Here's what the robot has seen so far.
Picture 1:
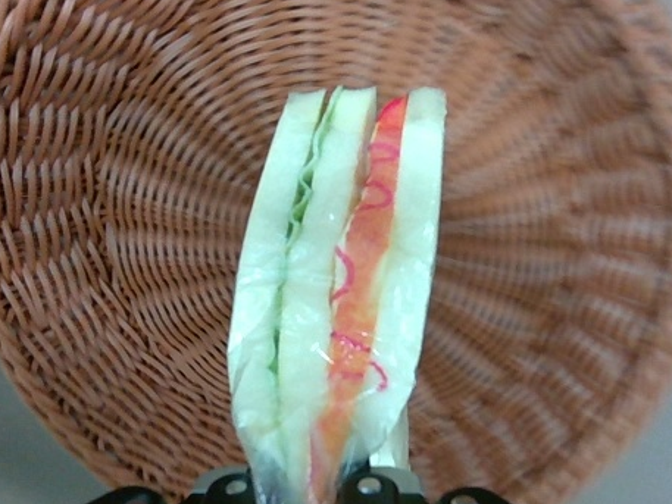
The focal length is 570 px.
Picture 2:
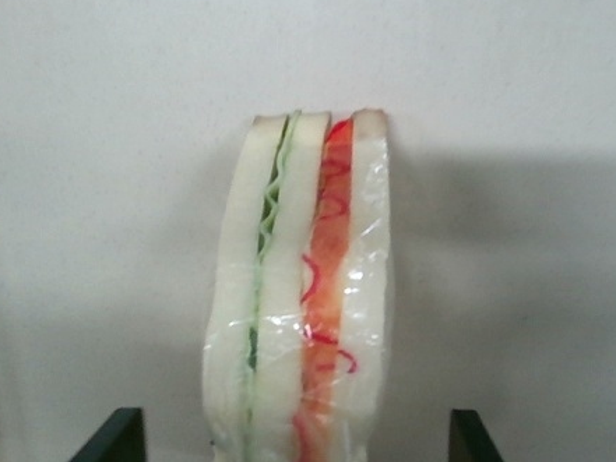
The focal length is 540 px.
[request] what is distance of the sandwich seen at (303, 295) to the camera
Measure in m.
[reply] 0.136 metres
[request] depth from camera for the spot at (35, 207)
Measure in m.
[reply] 0.211 metres
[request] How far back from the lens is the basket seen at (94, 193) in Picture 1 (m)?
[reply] 0.269 metres
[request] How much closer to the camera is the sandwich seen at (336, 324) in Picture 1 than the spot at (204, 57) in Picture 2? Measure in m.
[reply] 0.058 metres
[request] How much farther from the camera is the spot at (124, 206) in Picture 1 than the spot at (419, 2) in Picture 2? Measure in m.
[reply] 0.094 metres
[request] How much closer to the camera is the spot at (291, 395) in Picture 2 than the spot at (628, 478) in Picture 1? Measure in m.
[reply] 0.169 metres
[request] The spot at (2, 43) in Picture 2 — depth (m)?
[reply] 0.195 metres
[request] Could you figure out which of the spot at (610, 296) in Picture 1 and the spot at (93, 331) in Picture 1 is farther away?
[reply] the spot at (93, 331) in Picture 1
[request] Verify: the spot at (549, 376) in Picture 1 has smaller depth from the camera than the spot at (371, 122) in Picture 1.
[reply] no
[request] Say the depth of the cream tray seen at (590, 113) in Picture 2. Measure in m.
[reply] 0.176 metres
